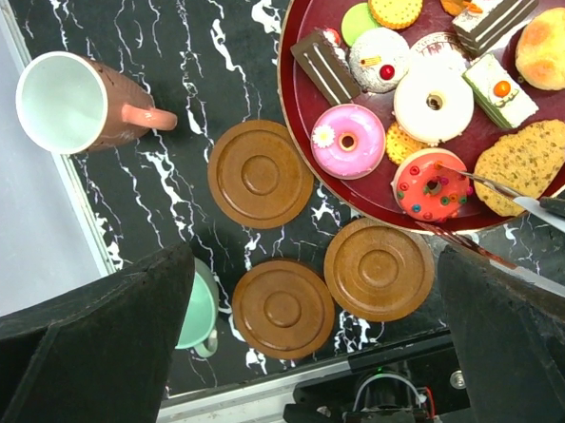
After a vertical flip (top swapped with bottom), which half of the image would the white doughnut @ (433, 102) be in, left or right? right
Would a small pan to the left move the white doughnut @ (433, 102) closer to the edge of the picture? yes
